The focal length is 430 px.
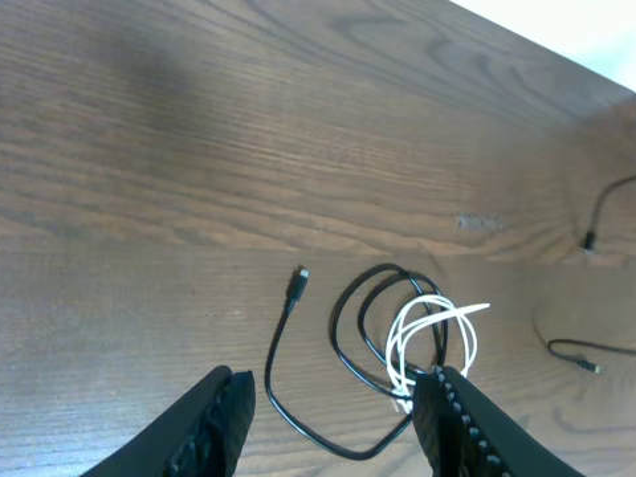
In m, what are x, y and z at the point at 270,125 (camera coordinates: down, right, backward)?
(-0.102, -0.042, -0.390)

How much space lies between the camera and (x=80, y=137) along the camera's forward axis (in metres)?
0.312

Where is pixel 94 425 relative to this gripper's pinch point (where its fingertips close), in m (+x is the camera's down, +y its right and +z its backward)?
(0.088, -0.147, -0.187)

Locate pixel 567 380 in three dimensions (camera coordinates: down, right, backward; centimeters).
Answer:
(18.1, 31.7, -52.9)

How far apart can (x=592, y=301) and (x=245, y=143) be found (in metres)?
0.531

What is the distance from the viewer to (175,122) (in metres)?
0.348

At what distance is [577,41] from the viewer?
65.7cm

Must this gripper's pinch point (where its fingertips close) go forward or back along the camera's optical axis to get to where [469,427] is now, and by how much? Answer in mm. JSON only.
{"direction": "back", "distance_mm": 29}

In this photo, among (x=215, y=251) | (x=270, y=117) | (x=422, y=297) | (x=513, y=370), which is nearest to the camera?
(x=215, y=251)

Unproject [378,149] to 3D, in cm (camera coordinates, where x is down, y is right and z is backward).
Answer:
(-9.3, 6.3, -44.8)

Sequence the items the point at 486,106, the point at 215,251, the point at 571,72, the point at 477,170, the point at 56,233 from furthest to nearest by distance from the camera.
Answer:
1. the point at 571,72
2. the point at 486,106
3. the point at 477,170
4. the point at 215,251
5. the point at 56,233

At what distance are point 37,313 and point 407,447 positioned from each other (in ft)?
1.054

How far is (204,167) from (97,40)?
0.399 ft

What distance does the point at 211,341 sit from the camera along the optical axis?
0.328m

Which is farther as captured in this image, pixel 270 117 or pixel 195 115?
pixel 270 117

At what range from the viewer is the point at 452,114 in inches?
20.35

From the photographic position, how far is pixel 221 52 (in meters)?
0.380

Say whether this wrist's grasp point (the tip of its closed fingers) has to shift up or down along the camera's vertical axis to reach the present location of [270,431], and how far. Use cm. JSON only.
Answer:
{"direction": "down", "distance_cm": 11.7}

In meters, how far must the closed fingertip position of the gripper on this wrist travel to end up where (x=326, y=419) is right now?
0.291

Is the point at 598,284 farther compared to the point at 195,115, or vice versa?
the point at 598,284

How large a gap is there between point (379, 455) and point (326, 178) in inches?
10.07

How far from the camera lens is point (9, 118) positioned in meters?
0.293

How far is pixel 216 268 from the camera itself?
1.120 ft

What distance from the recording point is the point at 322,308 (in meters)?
0.380

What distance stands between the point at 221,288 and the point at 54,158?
147 mm

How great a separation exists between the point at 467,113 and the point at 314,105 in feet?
0.732
